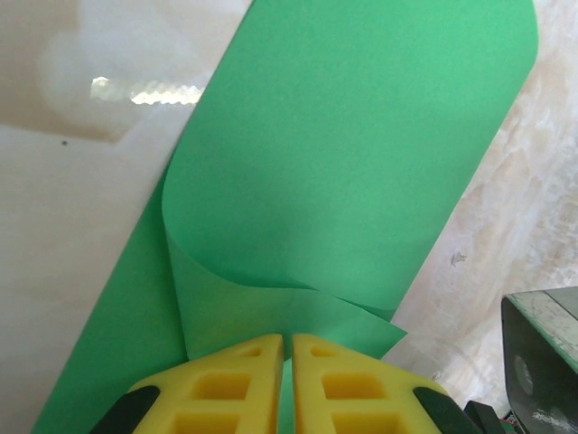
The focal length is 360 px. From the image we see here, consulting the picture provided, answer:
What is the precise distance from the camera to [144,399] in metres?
0.06

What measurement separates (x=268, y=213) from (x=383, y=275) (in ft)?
0.18

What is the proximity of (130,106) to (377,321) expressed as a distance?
0.10m

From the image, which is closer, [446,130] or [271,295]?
[271,295]

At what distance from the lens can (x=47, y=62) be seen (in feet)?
0.15

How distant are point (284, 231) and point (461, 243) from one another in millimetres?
95

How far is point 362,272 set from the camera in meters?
0.11

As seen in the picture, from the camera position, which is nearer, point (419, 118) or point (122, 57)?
point (122, 57)

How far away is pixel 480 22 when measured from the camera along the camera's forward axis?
101 mm

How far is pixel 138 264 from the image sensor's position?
0.205ft

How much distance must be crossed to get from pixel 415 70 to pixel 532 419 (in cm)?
9.9

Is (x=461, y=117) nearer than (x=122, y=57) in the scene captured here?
No

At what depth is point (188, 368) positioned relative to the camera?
71mm

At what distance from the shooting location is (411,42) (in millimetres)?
86

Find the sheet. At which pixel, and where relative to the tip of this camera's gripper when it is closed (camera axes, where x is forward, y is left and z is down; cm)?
[361,154], offset (-0.5, -1.9, -5.1)

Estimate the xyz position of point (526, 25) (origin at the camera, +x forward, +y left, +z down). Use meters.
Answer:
(0.117, -0.081, -0.064)

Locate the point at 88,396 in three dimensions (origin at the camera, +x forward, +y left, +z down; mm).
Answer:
(65, 36, 32)

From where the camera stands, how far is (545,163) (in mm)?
175
